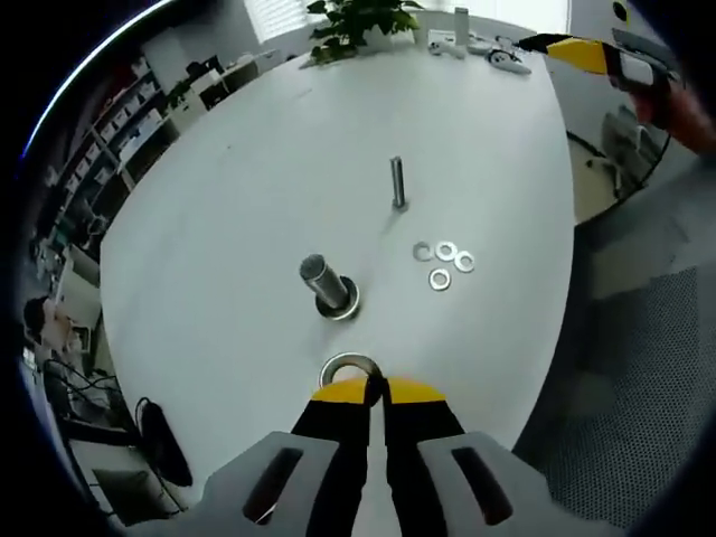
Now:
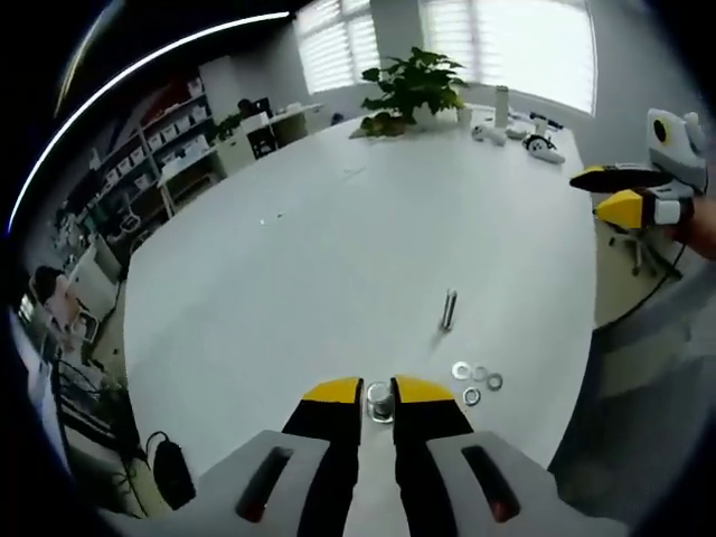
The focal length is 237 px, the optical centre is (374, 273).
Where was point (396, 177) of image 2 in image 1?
[346, 90]
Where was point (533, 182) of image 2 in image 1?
[494, 87]
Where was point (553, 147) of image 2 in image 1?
[517, 60]
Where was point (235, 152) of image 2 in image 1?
[189, 115]
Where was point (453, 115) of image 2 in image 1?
[409, 36]
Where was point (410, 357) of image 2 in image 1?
[363, 243]
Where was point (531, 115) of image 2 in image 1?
[497, 38]
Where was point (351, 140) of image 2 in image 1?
[302, 70]
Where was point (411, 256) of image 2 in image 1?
[360, 150]
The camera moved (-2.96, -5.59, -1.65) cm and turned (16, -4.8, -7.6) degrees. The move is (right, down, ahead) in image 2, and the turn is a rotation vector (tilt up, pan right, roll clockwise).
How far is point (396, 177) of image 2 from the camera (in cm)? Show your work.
Same point in image 1: (346, 90)
Lens distortion: too large to triangulate
Depth by eye ≈ 53.4 cm
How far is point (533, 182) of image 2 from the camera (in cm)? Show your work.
Same point in image 1: (494, 87)
Lens distortion: too large to triangulate
Depth by eye ≈ 47.5 cm
